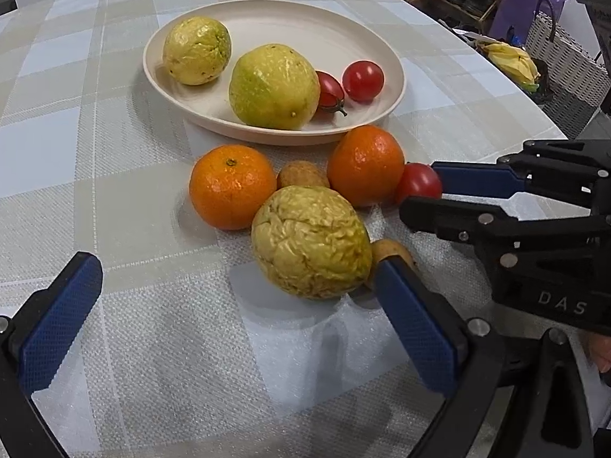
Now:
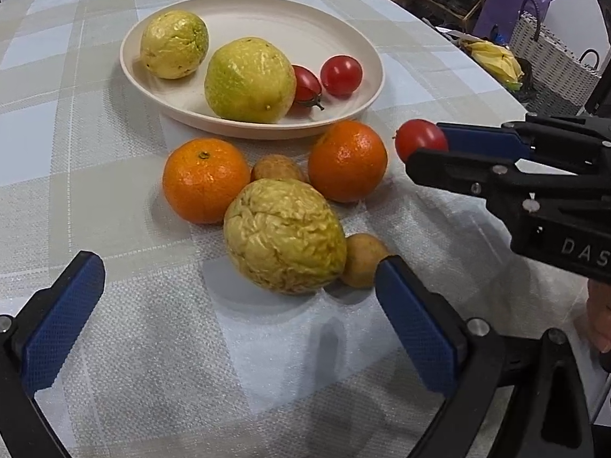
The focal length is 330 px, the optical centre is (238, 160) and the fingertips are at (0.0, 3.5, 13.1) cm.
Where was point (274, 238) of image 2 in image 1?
[303, 245]
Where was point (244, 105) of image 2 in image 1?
[270, 111]
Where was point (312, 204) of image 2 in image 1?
[340, 211]
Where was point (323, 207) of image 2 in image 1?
[351, 213]
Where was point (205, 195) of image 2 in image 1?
[233, 202]
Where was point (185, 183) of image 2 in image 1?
[213, 190]
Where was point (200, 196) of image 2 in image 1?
[228, 202]
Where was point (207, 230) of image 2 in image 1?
[234, 236]
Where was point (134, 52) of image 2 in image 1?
[156, 58]
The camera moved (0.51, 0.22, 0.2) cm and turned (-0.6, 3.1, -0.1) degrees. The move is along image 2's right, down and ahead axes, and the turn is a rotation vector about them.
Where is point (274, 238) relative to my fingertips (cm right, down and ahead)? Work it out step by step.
In image 1: (303, 245)
Lens distortion: too large to triangulate
Depth by eye ≈ 13.5 cm
Right of the camera = (x - centre x) × depth / focal length = (274 - 238) × 13.5 / 330 = 1.5 cm
Down from the camera = (y - centre y) × depth / focal length = (238 - 160) × 13.5 / 330 = 3.2 cm
From the fingertips = (right, down, depth) - fingertips = (1.5, 3.2, 13.5) - (0.0, 3.5, 13.1) = (1.5, -0.3, 0.4) cm
Between the fingers? yes
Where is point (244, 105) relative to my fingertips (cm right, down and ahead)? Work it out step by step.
In image 1: (270, 111)
Lens distortion: small
Without the rotation = (270, 111) rotated by (0.6, -3.1, 0.1) degrees = (252, 108)
Shift in x = 252 - 244 = 8 px, too small to triangulate
Depth by eye ≈ 21.1 cm
Right of the camera = (x - centre x) × depth / focal length = (244 - 238) × 21.1 / 330 = 0.4 cm
Down from the camera = (y - centre y) × depth / focal length = (105 - 160) × 21.1 / 330 = -3.5 cm
From the fingertips = (right, down, depth) - fingertips = (0.4, -3.5, 21.1) - (0.0, 3.5, 13.1) = (0.4, -7.0, 8.0) cm
Between the fingers? no
